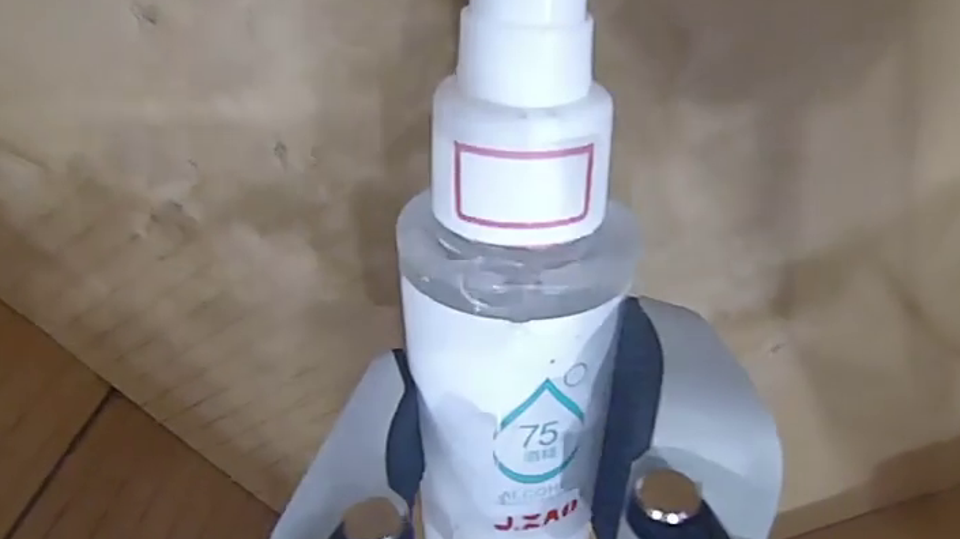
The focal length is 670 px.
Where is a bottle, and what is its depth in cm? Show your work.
Position in the image: (519, 257)
Edges: (398, 248), (637, 248)
Apparent size = 637 - 398 = 239 px
Actual size ≈ 3.5 cm
Distance from the camera = focal length * actual size / apparent size = 670 * 3.5 / 239 = 9.8 cm
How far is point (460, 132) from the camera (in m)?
0.083
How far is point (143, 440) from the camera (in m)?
0.158
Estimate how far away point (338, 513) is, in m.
0.091
